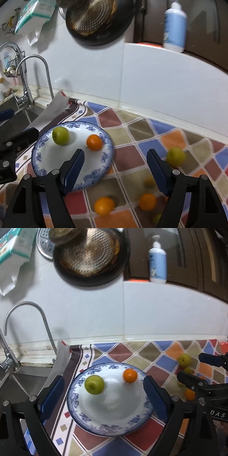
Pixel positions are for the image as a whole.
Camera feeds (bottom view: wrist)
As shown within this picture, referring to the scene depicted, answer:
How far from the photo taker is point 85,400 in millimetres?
227

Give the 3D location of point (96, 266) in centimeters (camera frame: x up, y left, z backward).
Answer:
(19.8, 4.1, -23.0)

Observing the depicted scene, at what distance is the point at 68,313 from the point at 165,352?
0.378 metres

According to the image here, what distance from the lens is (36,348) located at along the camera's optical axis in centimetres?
38.7

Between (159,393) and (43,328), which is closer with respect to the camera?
(159,393)

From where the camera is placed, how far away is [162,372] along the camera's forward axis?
0.303m

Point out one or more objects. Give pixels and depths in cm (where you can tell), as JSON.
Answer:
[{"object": "orange", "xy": [129, 376], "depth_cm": 25.9}, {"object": "steel sink", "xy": [0, 386]}, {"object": "blue-and-white plate", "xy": [88, 421], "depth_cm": 17.6}, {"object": "lotion bottle", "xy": [157, 261], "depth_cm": 25.9}, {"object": "green fruit", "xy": [94, 384], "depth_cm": 22.9}, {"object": "tissue pack", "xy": [8, 249]}]

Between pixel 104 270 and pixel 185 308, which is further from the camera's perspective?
pixel 185 308

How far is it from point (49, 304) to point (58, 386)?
0.330m

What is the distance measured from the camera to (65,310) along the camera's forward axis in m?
0.327

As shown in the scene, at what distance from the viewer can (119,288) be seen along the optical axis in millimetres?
303

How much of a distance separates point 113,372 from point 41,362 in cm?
29.6

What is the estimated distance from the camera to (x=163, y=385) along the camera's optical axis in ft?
0.851

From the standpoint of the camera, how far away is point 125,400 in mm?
229

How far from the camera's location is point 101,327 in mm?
369

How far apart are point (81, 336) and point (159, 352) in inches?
11.61

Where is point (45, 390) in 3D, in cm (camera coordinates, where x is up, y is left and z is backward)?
(-4.2, 5.9, -7.4)

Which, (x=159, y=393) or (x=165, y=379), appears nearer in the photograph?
(x=159, y=393)
